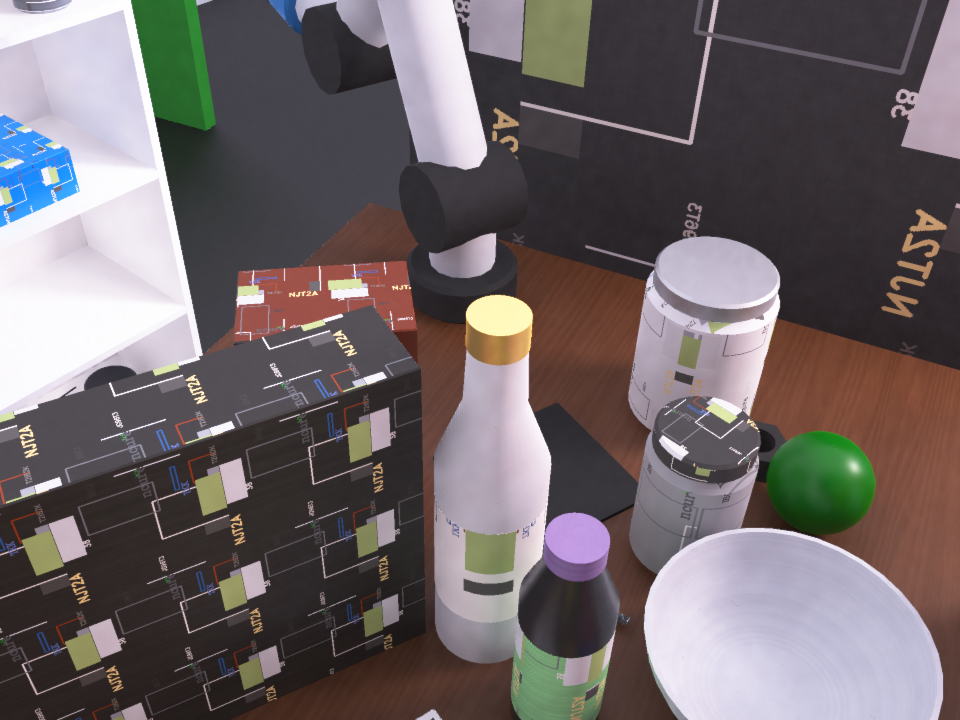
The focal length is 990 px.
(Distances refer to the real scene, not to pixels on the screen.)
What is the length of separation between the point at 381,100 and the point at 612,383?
1941 millimetres

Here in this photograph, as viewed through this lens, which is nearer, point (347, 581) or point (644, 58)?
point (347, 581)

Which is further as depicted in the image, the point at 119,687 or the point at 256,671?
the point at 256,671

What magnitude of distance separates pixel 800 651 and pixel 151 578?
367 mm

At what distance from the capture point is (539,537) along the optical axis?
1.717 feet

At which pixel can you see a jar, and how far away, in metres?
(704, 325), 0.642 metres

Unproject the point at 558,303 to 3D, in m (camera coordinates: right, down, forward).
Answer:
(0.066, -0.048, 0.838)

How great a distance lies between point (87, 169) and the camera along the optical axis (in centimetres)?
132.4

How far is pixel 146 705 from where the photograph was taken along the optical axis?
1.637ft

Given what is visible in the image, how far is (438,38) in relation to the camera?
72.7 centimetres

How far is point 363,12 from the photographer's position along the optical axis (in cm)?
77.0

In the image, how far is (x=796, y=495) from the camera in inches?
24.35

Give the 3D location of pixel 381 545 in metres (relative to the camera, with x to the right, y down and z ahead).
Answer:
(-0.051, 0.097, 0.516)

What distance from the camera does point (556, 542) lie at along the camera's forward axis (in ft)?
1.488

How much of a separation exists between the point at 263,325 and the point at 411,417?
0.116 meters

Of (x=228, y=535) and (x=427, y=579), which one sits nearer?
(x=228, y=535)

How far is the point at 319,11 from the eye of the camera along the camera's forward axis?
2.585 feet

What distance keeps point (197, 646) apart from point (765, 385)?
18.44 inches
